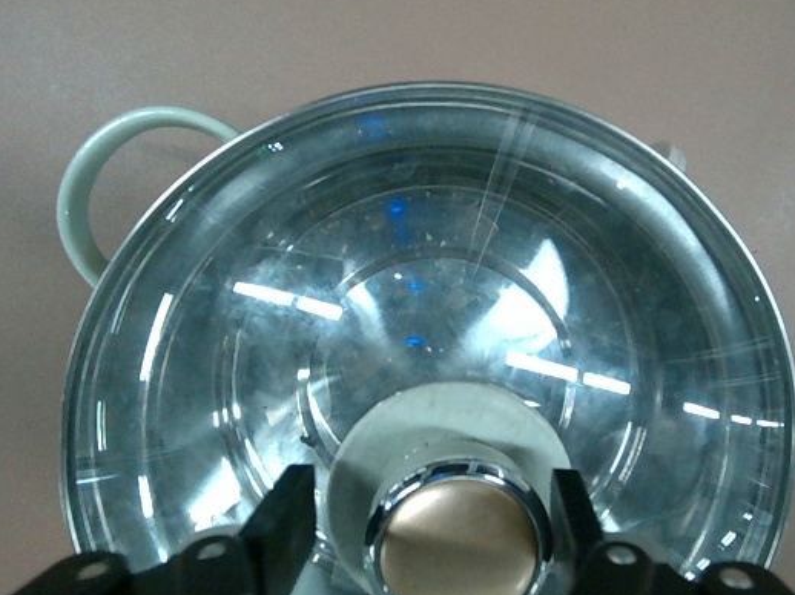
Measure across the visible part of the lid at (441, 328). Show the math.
True size ≈ 22.3 cm
Edges: (81, 323), (784, 334)
Size in pixels = sqrt((784 - 81)^2 + (334 - 323)^2) = 703 px
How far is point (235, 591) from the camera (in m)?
0.10
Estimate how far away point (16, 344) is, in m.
0.31
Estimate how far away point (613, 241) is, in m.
0.23
